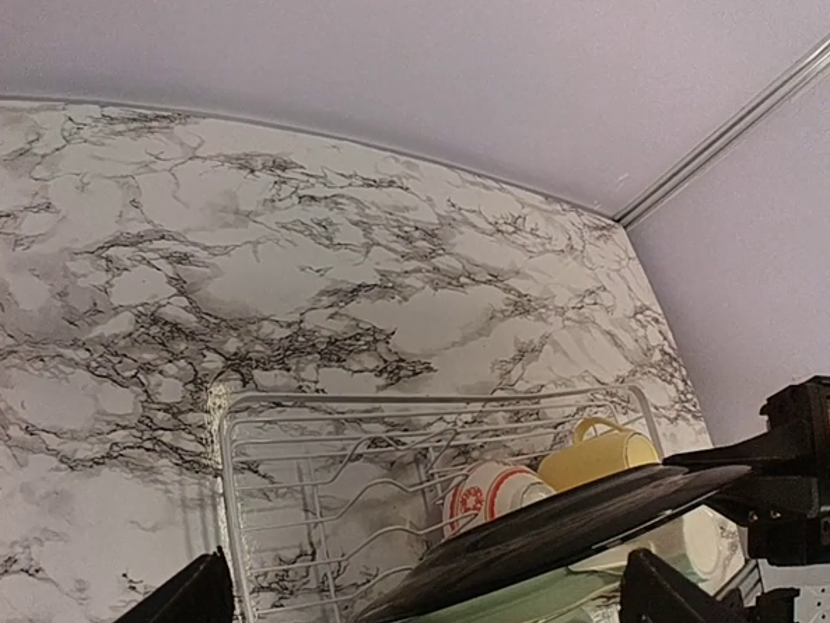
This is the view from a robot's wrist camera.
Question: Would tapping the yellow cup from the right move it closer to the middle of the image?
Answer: Yes

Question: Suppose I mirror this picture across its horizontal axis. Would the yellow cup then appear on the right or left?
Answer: Right

